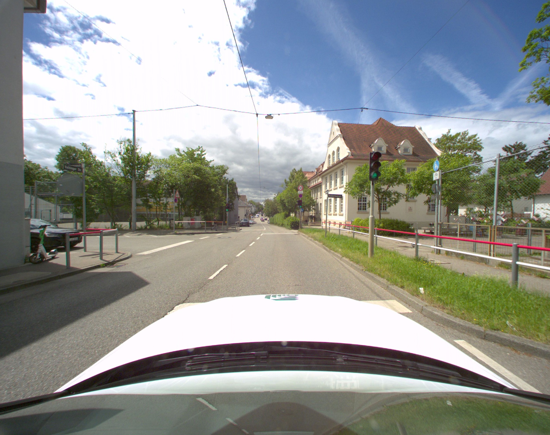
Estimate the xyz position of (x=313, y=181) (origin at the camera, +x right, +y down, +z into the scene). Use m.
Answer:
(10.08, -9.86, 59.99)

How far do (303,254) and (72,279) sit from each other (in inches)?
275

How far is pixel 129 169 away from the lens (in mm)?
19268

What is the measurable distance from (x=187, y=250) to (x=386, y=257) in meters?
8.44

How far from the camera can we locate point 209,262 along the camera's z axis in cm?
721

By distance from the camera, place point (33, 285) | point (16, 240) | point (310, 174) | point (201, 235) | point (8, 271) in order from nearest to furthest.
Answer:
1. point (33, 285)
2. point (8, 271)
3. point (16, 240)
4. point (201, 235)
5. point (310, 174)

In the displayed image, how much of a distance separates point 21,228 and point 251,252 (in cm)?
718

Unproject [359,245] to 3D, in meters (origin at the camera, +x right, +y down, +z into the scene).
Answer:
(3.40, 1.18, 8.62)

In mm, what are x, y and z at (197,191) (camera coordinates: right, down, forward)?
(-11389, -3398, 28600)

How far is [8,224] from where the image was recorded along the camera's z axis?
5.84 metres

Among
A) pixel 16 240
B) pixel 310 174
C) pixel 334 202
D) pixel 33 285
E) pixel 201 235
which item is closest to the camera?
pixel 33 285

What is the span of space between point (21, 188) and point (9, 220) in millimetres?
962

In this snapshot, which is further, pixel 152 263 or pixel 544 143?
pixel 152 263

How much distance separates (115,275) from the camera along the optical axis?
565 centimetres

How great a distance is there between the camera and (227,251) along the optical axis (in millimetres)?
9412

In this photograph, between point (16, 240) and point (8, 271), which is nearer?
point (8, 271)

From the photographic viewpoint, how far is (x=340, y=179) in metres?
30.4

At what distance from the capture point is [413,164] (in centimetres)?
2822

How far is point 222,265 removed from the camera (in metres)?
6.58

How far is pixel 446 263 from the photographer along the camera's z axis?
20.8ft

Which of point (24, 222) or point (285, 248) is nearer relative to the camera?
point (24, 222)

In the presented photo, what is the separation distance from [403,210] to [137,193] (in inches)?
1249

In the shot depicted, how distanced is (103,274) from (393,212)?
3049 centimetres
